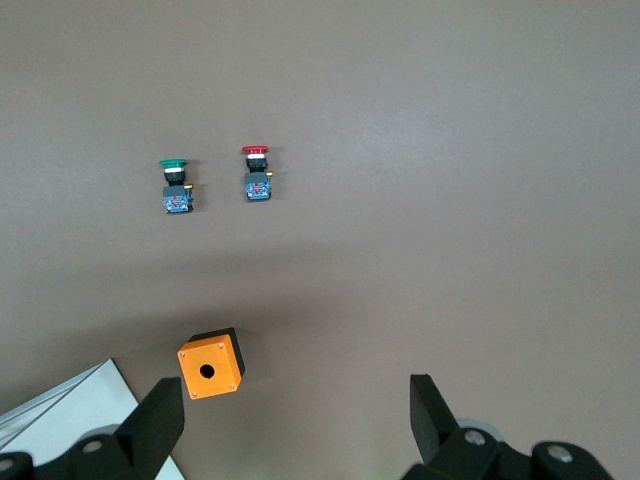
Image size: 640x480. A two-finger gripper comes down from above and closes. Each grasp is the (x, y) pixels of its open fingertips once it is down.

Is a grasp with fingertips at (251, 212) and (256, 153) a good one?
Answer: No

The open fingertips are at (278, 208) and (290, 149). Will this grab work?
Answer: No

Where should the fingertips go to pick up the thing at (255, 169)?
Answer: [[240, 173], [279, 173]]

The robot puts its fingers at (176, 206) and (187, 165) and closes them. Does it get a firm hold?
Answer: No

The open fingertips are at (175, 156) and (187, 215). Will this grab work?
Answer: Yes

